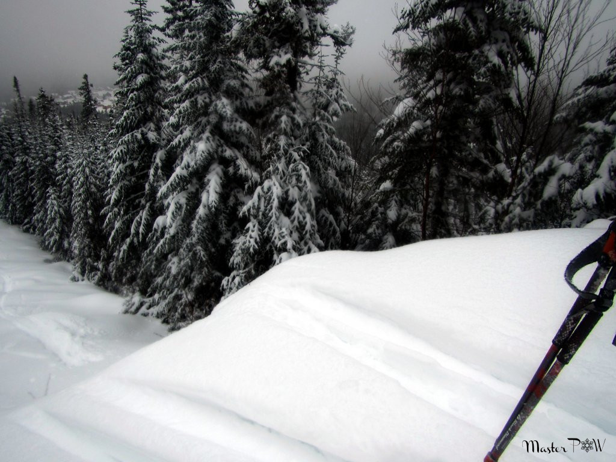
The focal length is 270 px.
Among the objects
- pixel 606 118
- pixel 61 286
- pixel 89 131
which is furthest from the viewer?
pixel 89 131

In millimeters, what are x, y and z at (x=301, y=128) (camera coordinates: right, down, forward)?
(-206, -3338, 8664)

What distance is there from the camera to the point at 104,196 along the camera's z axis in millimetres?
20109

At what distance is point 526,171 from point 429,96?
359 centimetres

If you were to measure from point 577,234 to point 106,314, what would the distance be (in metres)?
17.7

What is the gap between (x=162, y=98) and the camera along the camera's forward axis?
498 inches

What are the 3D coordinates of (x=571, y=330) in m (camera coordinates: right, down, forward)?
(1.07, 0.40, 1.08)

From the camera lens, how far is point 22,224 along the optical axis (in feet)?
125

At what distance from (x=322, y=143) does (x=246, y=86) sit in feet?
11.3

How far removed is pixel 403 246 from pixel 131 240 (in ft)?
44.3

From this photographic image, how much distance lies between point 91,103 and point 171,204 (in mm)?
45469

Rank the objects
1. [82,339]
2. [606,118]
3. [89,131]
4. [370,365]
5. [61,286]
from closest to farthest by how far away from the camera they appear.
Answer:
1. [370,365]
2. [606,118]
3. [82,339]
4. [61,286]
5. [89,131]

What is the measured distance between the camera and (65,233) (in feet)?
91.0

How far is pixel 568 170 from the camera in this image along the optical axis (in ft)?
19.8

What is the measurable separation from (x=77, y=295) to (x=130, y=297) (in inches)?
241

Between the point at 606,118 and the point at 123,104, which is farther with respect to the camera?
the point at 123,104

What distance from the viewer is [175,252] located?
1023cm

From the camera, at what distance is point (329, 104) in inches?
371

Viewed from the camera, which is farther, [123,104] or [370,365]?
[123,104]

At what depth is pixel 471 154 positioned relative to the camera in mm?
7895

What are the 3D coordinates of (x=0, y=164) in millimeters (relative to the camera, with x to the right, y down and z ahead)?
(-42464, -9191, 36812)

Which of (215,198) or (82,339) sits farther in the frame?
(82,339)

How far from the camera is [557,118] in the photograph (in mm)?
7367
